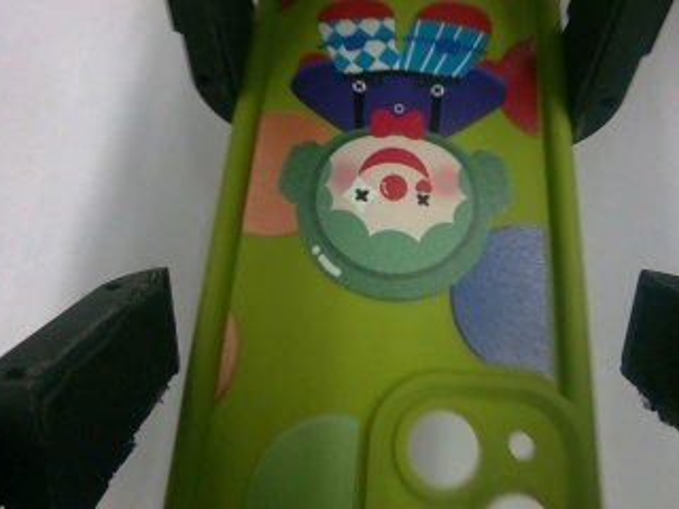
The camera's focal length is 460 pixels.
> which is nearer, the case near (387, 319) or the spot at pixel (177, 164)
Tell me briefly.
Pretty sure it's the case near (387, 319).
> Would the spot at pixel (482, 185) be more than 4.3 cm from the camera in this shot? True or false?
true
> ok so the spot at pixel (79, 270) and the spot at pixel (404, 202), which one is further away from the camera in this shot
Tell me briefly.
The spot at pixel (79, 270) lies farther out.
